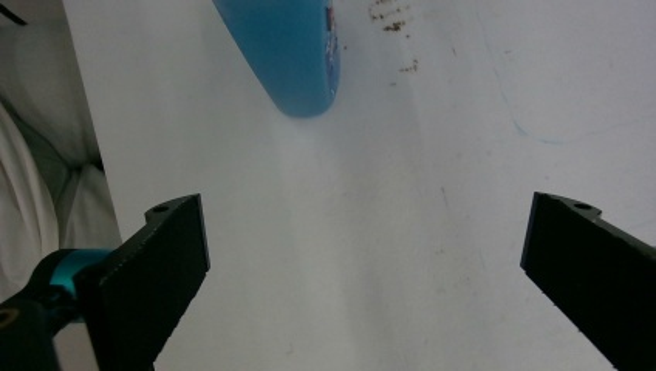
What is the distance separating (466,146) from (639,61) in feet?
0.456

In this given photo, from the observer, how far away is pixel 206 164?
0.814ft

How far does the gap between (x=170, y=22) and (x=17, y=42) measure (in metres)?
0.271

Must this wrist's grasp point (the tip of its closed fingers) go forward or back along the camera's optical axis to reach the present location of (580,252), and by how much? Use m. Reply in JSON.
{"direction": "back", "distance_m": 0.034}

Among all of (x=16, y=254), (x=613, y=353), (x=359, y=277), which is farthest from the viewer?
(x=16, y=254)

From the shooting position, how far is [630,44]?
0.795 feet

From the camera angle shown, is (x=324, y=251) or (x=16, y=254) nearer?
(x=324, y=251)

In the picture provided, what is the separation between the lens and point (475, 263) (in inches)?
9.37

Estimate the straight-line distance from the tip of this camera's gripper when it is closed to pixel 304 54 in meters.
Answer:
0.072

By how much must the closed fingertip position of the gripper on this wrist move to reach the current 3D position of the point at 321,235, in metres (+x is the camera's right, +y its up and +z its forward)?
(-0.013, -0.030, 0.130)

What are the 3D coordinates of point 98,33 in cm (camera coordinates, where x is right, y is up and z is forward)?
(-17.6, 11.7, 25.6)

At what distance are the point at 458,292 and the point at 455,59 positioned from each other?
169 millimetres

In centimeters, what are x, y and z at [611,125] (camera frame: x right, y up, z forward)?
(20.4, 4.2, 24.0)

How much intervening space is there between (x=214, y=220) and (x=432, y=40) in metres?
0.208

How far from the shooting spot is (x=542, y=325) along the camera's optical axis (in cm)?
23.4

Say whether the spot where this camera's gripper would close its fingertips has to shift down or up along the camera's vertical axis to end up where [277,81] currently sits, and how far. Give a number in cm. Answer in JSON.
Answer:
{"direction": "up", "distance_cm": 5.7}

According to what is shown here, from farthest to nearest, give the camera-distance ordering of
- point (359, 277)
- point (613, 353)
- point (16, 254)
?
point (16, 254) > point (359, 277) > point (613, 353)

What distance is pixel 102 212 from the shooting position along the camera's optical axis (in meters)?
0.373

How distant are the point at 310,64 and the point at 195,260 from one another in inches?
4.00

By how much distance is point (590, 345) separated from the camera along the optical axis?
0.233m

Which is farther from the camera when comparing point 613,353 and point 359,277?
point 359,277

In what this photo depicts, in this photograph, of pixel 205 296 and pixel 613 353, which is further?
pixel 205 296

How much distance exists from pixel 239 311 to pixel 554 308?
22.4 cm

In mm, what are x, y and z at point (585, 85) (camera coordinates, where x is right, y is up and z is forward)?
(187, 72, 242)

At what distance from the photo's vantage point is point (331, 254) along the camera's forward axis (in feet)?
0.793

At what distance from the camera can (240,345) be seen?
0.241 m

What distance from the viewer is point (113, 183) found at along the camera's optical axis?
0.250 m
